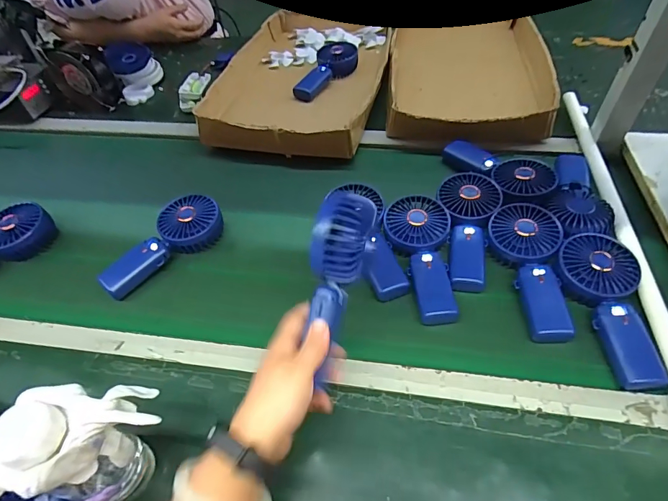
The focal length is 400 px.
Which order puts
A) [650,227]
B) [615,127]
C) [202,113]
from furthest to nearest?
[202,113]
[615,127]
[650,227]

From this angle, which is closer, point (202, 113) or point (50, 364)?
point (50, 364)

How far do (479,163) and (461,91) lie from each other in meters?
0.26

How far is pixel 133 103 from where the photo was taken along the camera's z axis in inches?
33.13

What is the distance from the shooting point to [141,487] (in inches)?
15.07

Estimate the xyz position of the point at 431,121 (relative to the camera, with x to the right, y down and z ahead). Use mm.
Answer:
(158, -210, 653)

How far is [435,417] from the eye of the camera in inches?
15.97

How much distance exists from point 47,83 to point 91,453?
81.8cm

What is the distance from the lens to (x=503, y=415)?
0.40 m

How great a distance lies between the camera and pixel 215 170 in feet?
3.11

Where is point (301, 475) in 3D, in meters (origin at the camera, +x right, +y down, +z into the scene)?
(-0.030, 0.214, 0.383)

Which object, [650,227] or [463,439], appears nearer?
[463,439]

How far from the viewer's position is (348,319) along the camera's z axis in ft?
1.65

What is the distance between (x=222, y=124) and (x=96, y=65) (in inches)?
12.63

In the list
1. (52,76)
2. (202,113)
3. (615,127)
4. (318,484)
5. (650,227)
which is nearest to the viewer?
(318,484)

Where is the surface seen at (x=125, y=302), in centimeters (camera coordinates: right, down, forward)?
(-28.7, 7.2, 55.4)

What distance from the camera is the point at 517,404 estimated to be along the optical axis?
41.0cm

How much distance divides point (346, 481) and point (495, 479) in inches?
5.38

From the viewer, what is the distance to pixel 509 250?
0.50 meters

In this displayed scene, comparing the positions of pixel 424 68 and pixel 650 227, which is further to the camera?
pixel 424 68

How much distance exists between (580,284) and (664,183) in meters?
0.24

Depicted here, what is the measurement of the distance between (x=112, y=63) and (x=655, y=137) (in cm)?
100.3

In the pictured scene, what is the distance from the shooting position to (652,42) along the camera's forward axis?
513 millimetres
